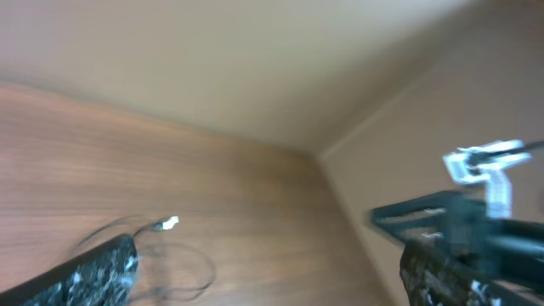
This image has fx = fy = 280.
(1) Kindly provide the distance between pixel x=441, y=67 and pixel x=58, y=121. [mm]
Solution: About 981 millimeters apart.
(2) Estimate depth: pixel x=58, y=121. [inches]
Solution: 19.0 inches or so.
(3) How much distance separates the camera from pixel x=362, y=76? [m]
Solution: It's 0.783 meters away.
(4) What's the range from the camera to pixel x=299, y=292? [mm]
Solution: 595 millimeters or so.
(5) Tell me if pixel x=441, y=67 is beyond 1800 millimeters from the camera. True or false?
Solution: False
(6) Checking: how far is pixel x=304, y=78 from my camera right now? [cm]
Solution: Close to 71.1 centimeters.
